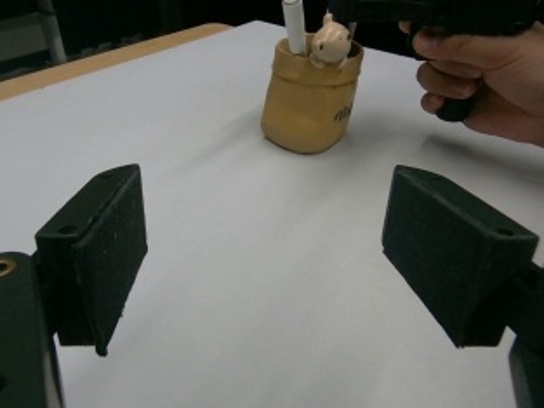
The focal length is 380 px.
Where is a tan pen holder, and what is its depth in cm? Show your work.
Location: (310, 94)
Opposite edges: (270, 86), (351, 102)
Size in pixels = √((351 - 270)² + (102 - 86)²) = 83 px
Actual size ≈ 6.8 cm
Distance from the camera = focal length · actual size / size in pixels = 380 · 6.8 / 83 = 31.1 cm
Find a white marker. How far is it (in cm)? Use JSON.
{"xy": [298, 44], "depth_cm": 27.2}
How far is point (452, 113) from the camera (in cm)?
31.8
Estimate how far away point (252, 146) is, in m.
0.332
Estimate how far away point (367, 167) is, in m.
0.313
